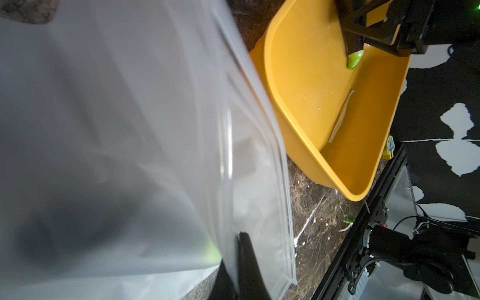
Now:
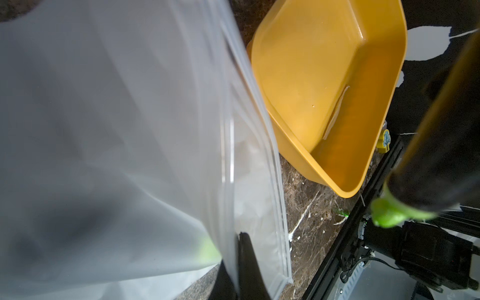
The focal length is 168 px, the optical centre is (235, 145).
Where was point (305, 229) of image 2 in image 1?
[310, 234]
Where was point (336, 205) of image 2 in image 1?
[342, 211]
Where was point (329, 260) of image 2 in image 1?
[335, 268]
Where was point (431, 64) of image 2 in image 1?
[434, 71]
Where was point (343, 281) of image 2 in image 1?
[351, 293]
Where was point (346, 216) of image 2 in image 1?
[351, 223]
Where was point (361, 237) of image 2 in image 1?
[367, 245]
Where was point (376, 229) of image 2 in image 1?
[382, 236]
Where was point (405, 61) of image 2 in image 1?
[409, 69]
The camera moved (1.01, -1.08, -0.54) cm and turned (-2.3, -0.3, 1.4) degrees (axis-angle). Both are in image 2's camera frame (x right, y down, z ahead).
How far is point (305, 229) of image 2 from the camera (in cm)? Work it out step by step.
Match in image 1: (310, 234)
Lens distortion: small, but non-square pixels can throw off triangulation
Depth ~ 29.9 cm
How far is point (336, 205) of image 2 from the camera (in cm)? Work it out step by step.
Match in image 1: (342, 211)
Lens distortion: small
Corrected for the turn = (342, 211) rotated by (2.3, 0.3, -1.4) degrees = (343, 201)
Shift in x = 343 - 336 = 7 px, too small to triangulate
Depth ~ 34.8 cm
